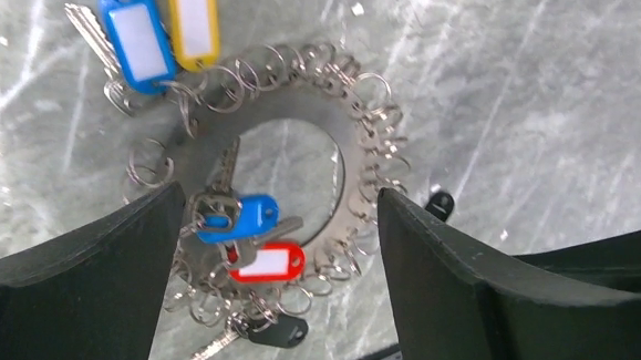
If the blue-tagged key at column 125, row 3 and the red tag at column 280, row 261 swapped places, which way would the red tag at column 280, row 261 have to move across the image, left or right? left
To line the red tag at column 280, row 261 up vertically with the blue-tagged key at column 125, row 3 in the picture, must the red tag at column 280, row 261 slide to the right? no
